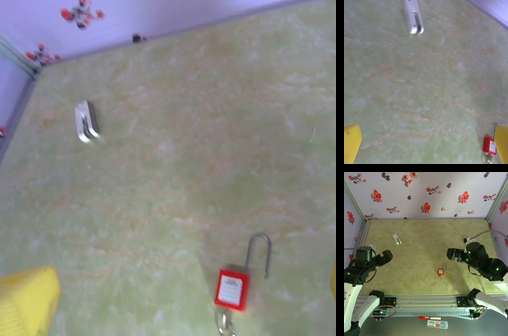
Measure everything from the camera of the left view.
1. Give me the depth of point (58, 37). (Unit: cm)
78.0 centimeters from the camera.
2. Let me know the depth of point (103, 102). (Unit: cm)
Approximately 65.9 centimeters.
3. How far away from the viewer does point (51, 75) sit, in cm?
It's 82.0 centimeters away.
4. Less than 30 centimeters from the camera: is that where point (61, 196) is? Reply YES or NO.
NO
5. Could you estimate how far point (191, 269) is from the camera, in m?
I'd say 0.403 meters.
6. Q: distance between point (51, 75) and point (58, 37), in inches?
I'd say 4.2 inches.
